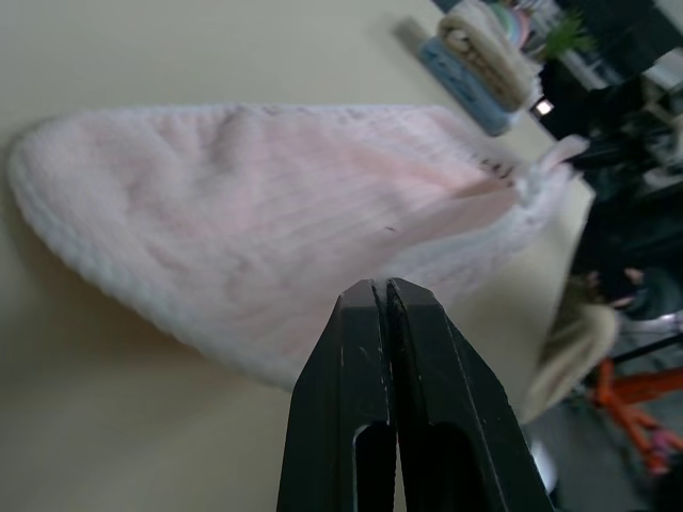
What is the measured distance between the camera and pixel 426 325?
0.239 ft

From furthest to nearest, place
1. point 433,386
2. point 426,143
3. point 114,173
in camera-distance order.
point 426,143, point 114,173, point 433,386

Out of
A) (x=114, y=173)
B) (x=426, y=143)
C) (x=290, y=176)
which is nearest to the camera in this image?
(x=114, y=173)

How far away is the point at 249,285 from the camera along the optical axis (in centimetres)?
18.5

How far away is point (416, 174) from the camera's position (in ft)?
1.10

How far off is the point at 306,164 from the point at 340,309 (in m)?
0.19

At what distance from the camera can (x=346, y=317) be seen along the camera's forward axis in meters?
0.08

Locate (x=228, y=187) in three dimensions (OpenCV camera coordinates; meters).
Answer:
(-0.055, -0.035, 0.210)

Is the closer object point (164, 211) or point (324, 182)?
point (164, 211)

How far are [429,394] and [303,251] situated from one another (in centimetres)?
16.1

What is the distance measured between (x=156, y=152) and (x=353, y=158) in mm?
140

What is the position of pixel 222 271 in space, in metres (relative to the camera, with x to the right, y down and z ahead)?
(-0.050, 0.007, 0.181)

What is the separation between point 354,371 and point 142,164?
0.538 ft

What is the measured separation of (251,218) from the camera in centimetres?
20.9

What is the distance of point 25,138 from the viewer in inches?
6.73

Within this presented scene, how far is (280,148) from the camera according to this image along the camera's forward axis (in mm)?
253

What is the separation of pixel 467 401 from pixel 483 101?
580mm

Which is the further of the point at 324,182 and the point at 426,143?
the point at 426,143

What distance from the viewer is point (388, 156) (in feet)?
1.06

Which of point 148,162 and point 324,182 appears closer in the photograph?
point 148,162

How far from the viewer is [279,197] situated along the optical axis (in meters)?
0.23

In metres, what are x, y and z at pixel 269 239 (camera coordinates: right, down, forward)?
(-0.034, -0.008, 0.208)

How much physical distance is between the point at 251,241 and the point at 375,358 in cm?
14.5
